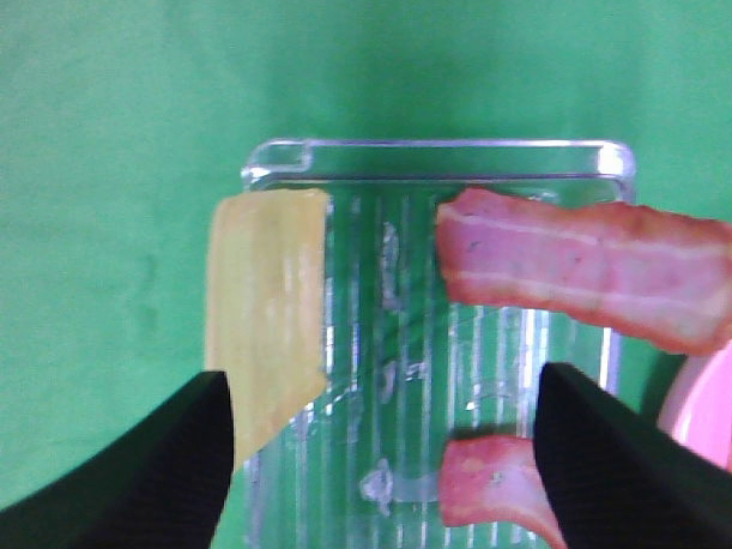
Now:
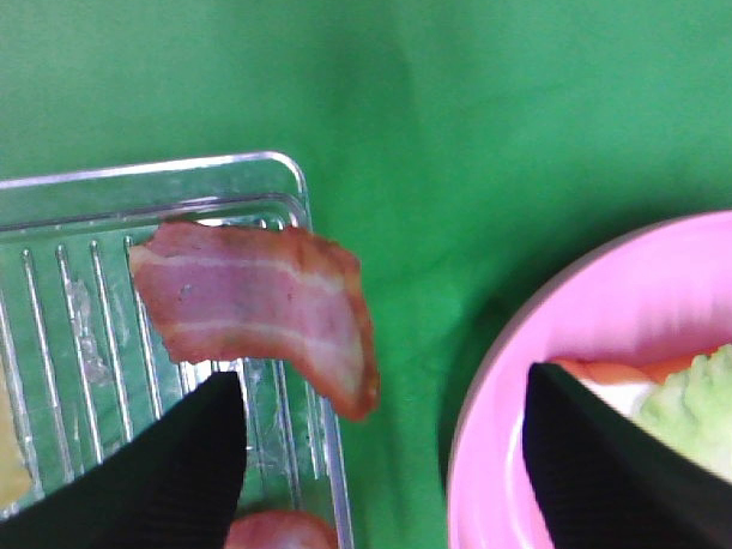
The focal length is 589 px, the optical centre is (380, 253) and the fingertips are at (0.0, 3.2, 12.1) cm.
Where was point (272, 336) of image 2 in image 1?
[544, 291]
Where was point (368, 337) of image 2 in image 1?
out of view
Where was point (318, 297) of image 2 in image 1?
[653, 261]
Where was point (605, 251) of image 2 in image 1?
out of view
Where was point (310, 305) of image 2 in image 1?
[635, 267]
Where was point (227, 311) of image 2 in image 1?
[501, 266]
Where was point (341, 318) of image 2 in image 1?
[693, 278]
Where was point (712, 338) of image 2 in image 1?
out of view
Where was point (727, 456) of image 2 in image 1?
out of view
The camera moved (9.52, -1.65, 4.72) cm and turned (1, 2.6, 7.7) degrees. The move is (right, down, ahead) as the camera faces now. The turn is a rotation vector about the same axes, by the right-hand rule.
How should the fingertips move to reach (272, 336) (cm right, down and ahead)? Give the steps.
Same point in image 1: (544, 291)
Lens distortion: small
With the camera's turn undone = (544, 291) rotated by (-1, -2.6, -7.7) degrees = (520, 280)
Parallax in x = 520 - 272 = 248 px
Pixels from centre = 520 - 380 = 140 px
Depth = (focal length * move right - pixels from centre * move ahead) / parallax = (589 * 9.52 - 140 * 4.72) / 248 = (5607.28 - 660.8) / 248 = 4946.48 / 248 = 19.9 cm
Right of the camera = (x - centre x) * depth / focal length = (272 - 380) * 19.9 / 589 = -3.6 cm
Down from the camera = (y - centre y) * depth / focal length = (336 - 253) * 19.9 / 589 = 2.8 cm
Offset = (right, down, depth) - fingertips = (-3.6, 2.8, 19.9) - (0.0, 3.2, 12.1) = (-3.6, -0.4, 7.8) cm
Between the fingers? no
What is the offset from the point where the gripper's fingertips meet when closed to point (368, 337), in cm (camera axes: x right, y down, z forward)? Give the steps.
Same point in image 1: out of view, so can't triangulate
Estimated depth ~ 12.5 cm
Right of the camera = (x - centre x) * depth / focal length = (368 - 380) * 12.5 / 589 = -0.3 cm
Down from the camera = (y - centre y) * depth / focal length = (337 - 253) * 12.5 / 589 = 1.8 cm
Offset = (right, down, depth) - fingertips = (-0.3, 1.8, 12.5) - (0.0, 3.2, 12.1) = (-0.3, -1.4, 0.4) cm
Between the fingers? maybe
